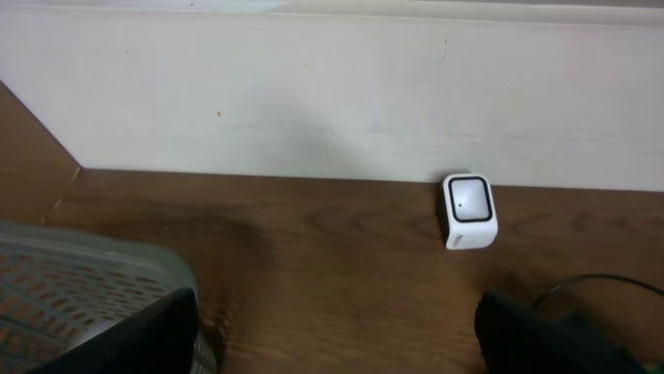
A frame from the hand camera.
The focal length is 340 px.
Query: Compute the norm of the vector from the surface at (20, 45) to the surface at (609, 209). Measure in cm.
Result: It comes to 110.7 cm.
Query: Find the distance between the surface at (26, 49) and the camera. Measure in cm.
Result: Close to 51.7 cm.
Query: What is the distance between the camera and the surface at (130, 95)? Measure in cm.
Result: The camera is 57.8 cm from the surface at (130, 95).
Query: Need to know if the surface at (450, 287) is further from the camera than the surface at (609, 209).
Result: No.
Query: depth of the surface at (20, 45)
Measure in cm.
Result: Close to 51.3 cm.
